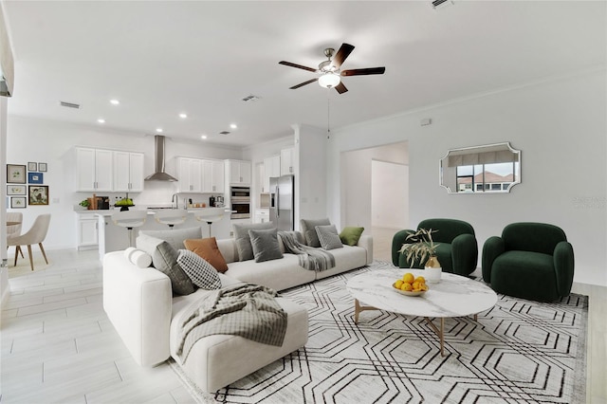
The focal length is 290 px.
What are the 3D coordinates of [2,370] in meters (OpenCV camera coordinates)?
(-2.07, 1.16, 1.98)

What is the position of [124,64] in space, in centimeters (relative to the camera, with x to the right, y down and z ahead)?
(-222, -170, 358)

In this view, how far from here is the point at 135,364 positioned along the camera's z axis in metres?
2.07

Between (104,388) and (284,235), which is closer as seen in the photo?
(104,388)

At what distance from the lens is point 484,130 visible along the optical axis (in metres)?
4.70

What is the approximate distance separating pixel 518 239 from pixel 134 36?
5.18 m

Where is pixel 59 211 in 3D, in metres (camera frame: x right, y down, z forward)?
(-5.43, 0.20, 6.40)

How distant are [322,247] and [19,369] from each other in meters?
3.35

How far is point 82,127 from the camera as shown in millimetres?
6648

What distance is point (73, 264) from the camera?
501cm

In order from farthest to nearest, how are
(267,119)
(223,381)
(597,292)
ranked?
1. (267,119)
2. (597,292)
3. (223,381)

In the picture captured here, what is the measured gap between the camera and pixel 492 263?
11.6 ft

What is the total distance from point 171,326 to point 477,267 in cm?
464

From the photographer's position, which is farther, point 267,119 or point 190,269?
point 267,119

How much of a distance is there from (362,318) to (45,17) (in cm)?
410

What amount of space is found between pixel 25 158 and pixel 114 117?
2.11 m

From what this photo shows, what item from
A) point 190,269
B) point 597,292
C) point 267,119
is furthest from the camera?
point 267,119

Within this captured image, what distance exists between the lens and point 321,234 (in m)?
4.52

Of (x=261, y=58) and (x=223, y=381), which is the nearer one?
(x=223, y=381)

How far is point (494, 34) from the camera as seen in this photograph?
2.92m

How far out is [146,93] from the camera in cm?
457

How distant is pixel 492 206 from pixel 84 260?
7.20 metres

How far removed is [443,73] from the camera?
12.7ft
